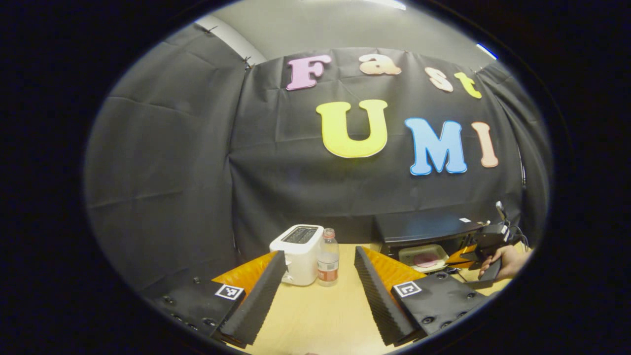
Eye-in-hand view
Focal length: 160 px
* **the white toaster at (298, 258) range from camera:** 37 cm
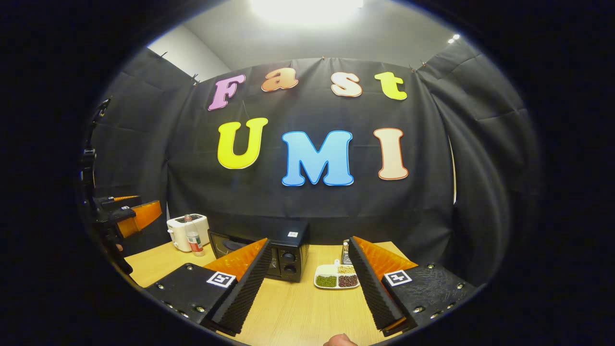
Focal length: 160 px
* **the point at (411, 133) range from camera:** 64 cm
